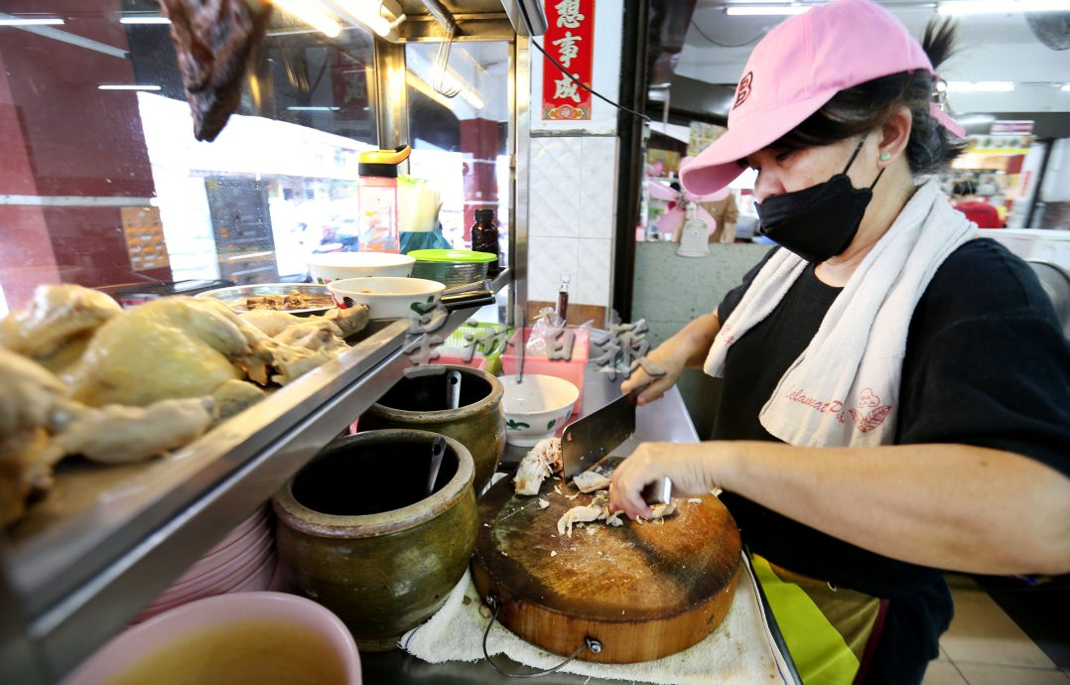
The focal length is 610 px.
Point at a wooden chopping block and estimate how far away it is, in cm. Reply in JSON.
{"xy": [604, 575], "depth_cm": 83.4}
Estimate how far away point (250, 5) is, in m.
0.62
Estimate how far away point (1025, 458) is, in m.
0.68
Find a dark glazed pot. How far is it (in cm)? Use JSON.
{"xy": [379, 531], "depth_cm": 63.4}
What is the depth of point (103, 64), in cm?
72.7
